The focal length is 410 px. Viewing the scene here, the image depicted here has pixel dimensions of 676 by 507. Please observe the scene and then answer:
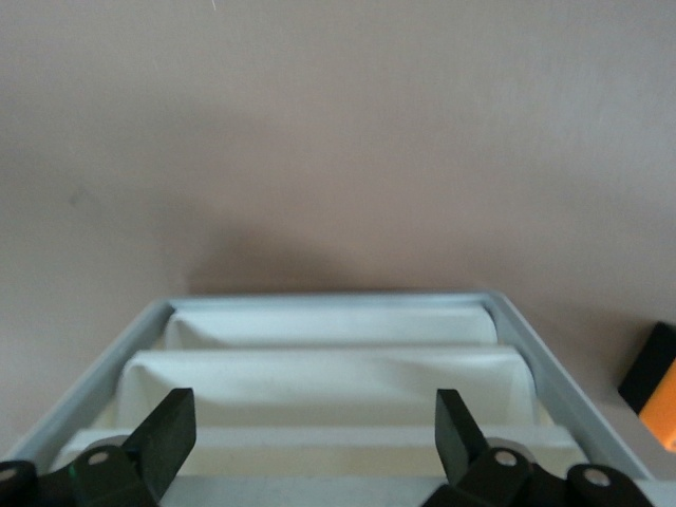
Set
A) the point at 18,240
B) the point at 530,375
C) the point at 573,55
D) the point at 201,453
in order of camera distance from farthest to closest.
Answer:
1. the point at 18,240
2. the point at 573,55
3. the point at 530,375
4. the point at 201,453

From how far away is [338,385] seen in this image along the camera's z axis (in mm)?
258

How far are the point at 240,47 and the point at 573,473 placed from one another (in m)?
0.294

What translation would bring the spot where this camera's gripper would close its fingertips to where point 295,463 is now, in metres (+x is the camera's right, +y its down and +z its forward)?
(-0.012, 0.036, 0.031)

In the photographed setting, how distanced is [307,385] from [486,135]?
210 millimetres

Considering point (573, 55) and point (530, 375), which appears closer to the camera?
point (530, 375)

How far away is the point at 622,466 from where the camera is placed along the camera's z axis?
0.557 ft

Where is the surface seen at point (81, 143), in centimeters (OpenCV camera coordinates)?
(-19.7, -8.7, 30.7)

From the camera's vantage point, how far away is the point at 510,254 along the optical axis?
1.047ft

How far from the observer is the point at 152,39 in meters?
0.279

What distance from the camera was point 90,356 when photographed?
37.8 centimetres

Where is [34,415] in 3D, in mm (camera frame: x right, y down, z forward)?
(-308, 158, 408)

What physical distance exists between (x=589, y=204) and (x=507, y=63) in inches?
4.71

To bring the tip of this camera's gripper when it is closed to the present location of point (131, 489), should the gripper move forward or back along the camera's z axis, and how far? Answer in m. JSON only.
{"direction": "back", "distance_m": 0.077}

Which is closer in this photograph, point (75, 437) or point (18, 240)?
point (75, 437)

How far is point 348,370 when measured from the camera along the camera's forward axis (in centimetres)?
25.4

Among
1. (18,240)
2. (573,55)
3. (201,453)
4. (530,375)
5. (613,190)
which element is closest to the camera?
(201,453)

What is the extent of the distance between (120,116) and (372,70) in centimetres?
18.6

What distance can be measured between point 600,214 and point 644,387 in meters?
0.150

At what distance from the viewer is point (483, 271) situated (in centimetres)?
32.6

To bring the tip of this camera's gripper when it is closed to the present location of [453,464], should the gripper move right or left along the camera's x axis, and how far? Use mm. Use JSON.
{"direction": "right", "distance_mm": 45}

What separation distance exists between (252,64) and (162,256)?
0.168 m

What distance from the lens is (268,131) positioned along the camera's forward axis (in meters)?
0.297

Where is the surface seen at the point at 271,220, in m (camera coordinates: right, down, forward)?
(-0.054, -0.030, 0.321)

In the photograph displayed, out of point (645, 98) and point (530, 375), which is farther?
point (645, 98)

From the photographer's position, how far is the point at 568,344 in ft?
1.131

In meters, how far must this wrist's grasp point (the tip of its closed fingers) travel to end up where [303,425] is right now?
0.118
